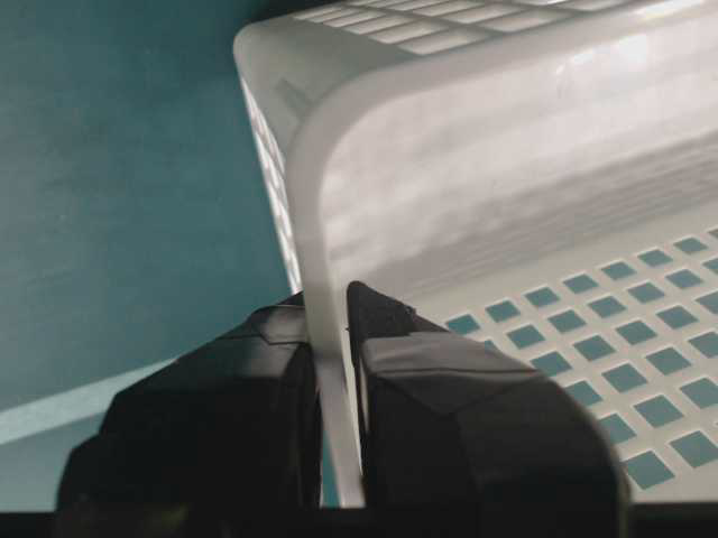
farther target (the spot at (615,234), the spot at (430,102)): The spot at (615,234).
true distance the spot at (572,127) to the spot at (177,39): 0.135 m.
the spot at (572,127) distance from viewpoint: 0.247 m.
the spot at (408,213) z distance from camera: 0.243 m.
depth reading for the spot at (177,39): 0.203 m.
